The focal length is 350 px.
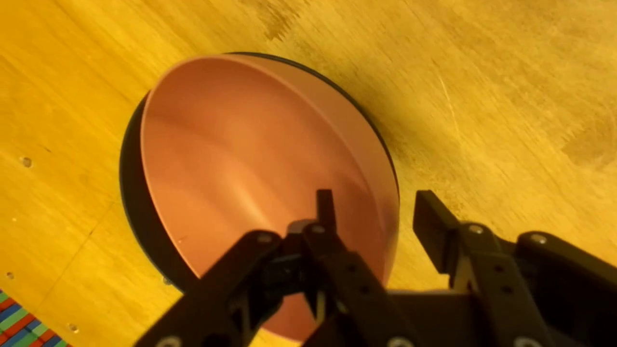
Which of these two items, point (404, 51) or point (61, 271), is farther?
point (61, 271)

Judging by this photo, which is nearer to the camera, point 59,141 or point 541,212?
point 541,212

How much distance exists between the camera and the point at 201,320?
0.083m

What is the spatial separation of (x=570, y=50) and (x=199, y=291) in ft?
0.864

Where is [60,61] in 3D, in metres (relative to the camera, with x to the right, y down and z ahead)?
(-0.204, -0.093, 0.291)

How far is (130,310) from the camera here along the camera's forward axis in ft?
1.180

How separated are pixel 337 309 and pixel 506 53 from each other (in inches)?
8.82

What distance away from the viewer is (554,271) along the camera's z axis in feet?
0.355

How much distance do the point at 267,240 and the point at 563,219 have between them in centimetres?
24.9

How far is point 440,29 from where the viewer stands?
0.779 feet

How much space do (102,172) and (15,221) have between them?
12.3 cm

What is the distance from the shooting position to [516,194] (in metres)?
0.262

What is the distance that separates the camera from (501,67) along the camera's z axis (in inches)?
9.38

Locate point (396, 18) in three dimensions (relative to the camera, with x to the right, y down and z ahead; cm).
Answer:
(5.9, -10.6, 24.0)

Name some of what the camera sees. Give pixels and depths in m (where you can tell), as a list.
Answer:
- black bowl (139, 207): 0.237 m
- pink bowl (232, 139)

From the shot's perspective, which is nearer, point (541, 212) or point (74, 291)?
point (541, 212)

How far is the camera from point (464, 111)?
251 millimetres

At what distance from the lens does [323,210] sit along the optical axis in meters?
0.143
